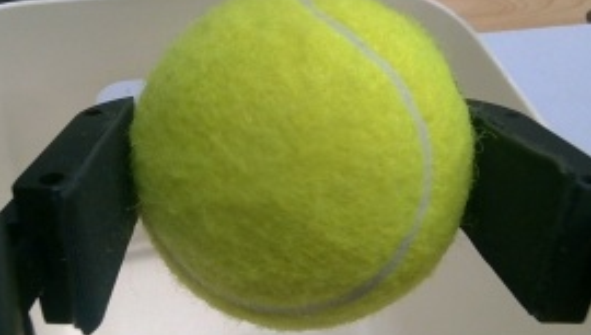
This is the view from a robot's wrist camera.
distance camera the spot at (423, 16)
About 0.175 m

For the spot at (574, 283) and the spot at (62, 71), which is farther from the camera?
The spot at (62, 71)

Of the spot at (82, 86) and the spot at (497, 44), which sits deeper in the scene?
The spot at (497, 44)

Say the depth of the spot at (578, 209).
About 0.072 m

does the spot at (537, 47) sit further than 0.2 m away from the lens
Yes

